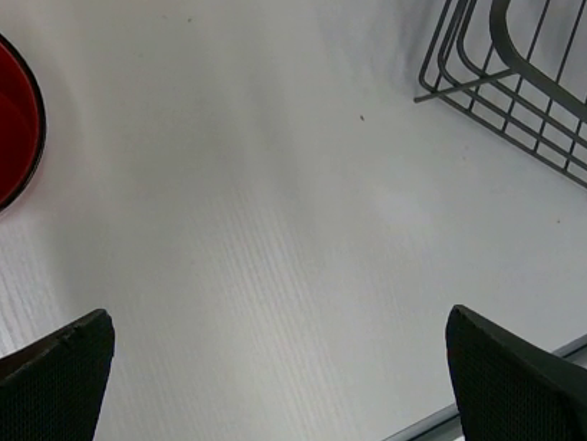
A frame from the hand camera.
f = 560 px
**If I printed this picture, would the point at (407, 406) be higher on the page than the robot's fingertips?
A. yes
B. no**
B

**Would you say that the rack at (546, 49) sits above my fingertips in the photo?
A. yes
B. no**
A

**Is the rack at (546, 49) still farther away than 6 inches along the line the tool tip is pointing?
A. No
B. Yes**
B

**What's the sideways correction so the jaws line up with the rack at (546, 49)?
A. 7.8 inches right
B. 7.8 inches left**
A

